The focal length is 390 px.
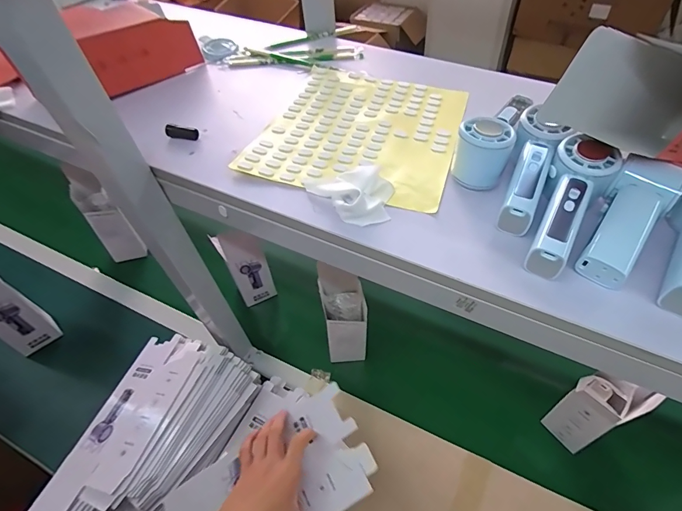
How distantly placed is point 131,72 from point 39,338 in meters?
0.597

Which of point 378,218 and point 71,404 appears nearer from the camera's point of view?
point 378,218

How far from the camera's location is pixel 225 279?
3.013 feet

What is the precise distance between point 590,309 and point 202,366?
606mm

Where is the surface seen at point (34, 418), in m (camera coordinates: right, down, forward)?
(-0.578, 0.310, 0.802)

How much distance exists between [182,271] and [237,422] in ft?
0.889

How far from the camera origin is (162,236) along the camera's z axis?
594mm

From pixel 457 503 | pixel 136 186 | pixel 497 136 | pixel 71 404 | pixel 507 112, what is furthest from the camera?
pixel 71 404

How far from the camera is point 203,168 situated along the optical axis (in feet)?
1.560

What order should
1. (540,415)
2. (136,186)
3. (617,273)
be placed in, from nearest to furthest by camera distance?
(617,273) < (136,186) < (540,415)

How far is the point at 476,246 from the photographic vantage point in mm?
378

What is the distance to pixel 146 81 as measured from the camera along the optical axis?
1.974 feet

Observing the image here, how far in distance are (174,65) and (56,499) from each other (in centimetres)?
65.5

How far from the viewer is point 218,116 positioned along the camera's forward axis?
54.1cm

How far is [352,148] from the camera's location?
476mm

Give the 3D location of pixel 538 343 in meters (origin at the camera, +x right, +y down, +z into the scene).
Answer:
(0.193, 0.086, 0.361)

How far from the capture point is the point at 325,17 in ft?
2.173

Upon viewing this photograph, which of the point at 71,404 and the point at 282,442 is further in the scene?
the point at 71,404

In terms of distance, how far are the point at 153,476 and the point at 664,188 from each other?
0.739 metres

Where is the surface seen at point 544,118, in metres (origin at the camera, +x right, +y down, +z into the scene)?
(0.183, -0.123, 0.331)

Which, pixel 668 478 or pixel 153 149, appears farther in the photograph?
pixel 668 478

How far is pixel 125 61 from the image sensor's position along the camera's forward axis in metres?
0.577

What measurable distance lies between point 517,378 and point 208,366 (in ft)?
1.864
